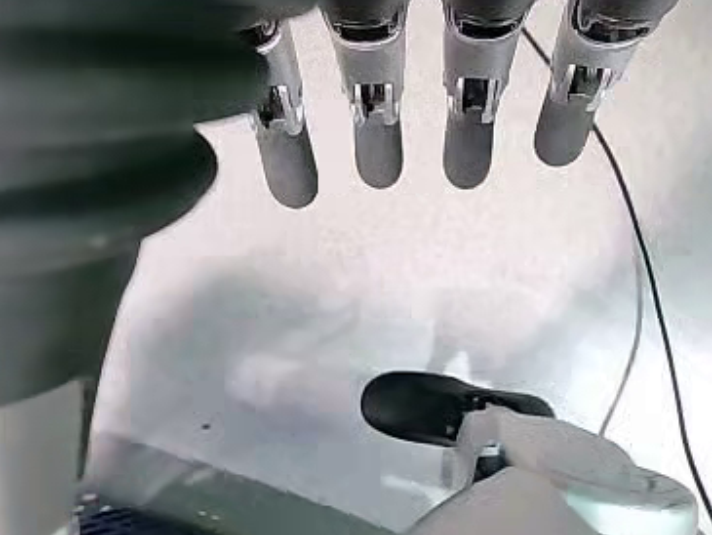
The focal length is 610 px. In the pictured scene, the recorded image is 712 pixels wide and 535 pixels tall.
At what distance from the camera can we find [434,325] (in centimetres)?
61.9

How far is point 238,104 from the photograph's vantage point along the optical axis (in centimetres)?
7.0

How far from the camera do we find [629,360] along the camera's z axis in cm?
58.5

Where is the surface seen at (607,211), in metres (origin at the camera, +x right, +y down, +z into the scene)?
(0.243, -0.054, 0.584)

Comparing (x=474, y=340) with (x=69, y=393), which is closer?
(x=69, y=393)

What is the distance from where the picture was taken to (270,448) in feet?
2.160

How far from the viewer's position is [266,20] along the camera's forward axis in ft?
0.215

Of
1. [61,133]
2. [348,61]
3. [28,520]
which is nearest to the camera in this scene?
[61,133]

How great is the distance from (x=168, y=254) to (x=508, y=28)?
569mm

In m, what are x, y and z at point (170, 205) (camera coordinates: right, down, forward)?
(-0.019, -0.006, 0.068)

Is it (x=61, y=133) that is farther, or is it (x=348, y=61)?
(x=348, y=61)

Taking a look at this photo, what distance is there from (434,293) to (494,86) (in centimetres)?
45.9

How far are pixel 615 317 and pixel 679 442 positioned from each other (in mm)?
139

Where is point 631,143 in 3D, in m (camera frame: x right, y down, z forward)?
(0.259, -0.116, 0.573)

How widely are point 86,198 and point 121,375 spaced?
68.5cm

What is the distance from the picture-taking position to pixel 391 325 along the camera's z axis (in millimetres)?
626

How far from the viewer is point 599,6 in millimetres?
124

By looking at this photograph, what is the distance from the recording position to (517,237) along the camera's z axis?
1.974 ft

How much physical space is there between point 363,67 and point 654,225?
1.670 ft

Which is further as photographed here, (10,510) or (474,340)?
(474,340)

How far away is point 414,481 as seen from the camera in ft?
2.063

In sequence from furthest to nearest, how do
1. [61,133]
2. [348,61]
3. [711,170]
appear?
[711,170] > [348,61] > [61,133]

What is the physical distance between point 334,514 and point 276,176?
0.536 m
